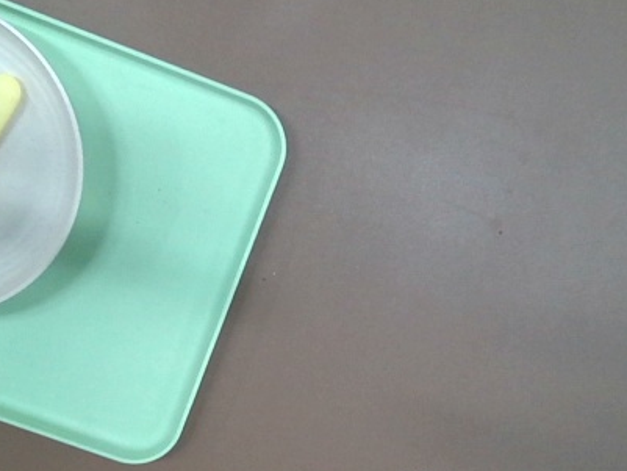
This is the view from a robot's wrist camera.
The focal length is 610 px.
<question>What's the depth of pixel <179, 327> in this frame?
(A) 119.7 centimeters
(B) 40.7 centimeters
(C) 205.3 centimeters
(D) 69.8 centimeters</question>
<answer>B</answer>
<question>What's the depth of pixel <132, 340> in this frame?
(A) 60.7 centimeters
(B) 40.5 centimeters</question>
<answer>B</answer>
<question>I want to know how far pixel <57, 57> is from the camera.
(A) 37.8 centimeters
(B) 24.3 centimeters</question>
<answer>A</answer>
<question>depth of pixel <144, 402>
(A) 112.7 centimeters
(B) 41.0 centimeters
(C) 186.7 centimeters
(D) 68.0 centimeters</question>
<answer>B</answer>
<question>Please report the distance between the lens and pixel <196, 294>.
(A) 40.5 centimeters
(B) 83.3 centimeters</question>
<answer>A</answer>
